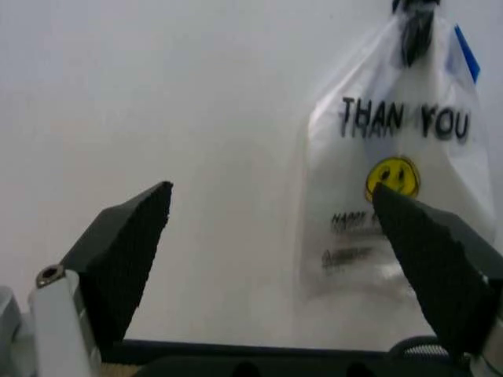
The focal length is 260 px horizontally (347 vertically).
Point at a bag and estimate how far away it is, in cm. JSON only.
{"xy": [401, 126], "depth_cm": 42.6}
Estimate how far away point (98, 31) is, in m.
0.399
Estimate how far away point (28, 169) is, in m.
0.458
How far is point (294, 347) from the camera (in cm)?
56.7
